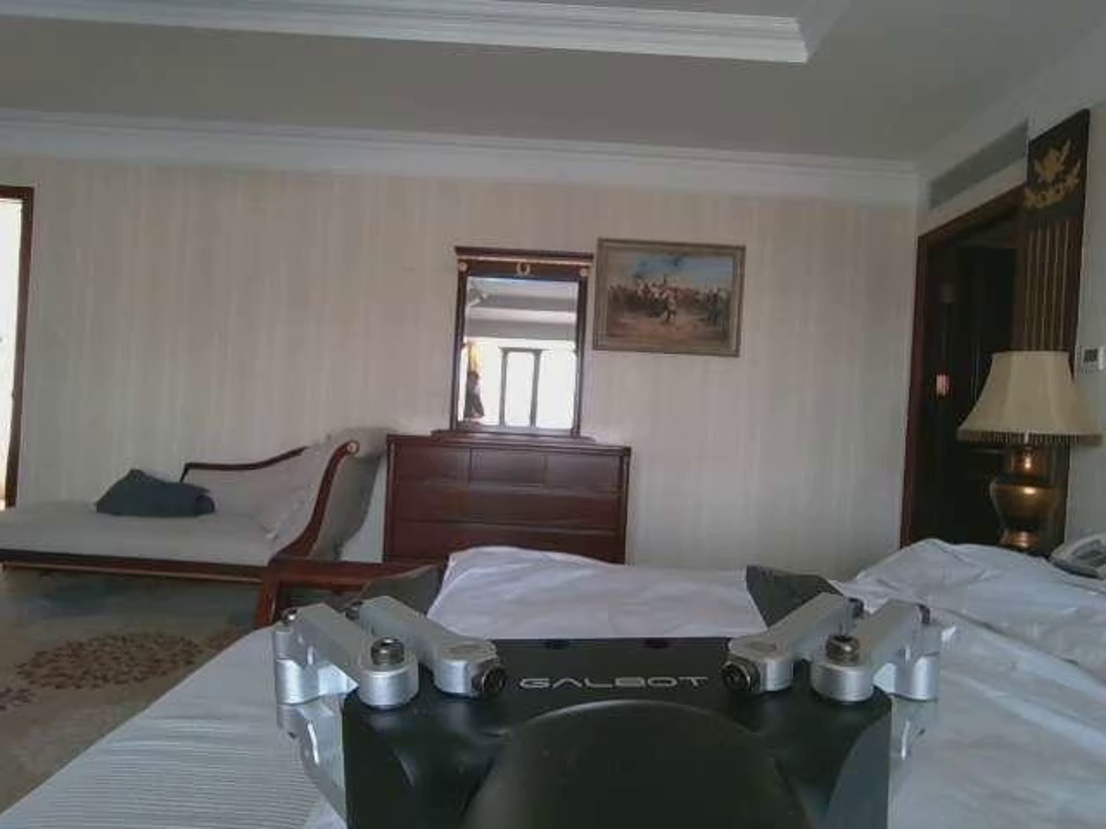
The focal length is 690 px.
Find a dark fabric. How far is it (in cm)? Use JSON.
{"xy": [144, 496], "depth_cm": 328.0}
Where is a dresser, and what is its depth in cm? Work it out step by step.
Position in the image: (462, 491)
Edge pixels: (388, 496), (626, 498)
Apparent size = sqrt((626 - 388)^2 + (498 - 496)^2) = 238 px
Actual size ≈ 111.0 cm
Depth = focal length * actual size / apparent size = 690 * 111.0 / 238 = 321.8 cm
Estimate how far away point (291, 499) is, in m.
3.008
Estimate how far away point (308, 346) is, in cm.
363.0
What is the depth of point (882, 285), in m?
3.661
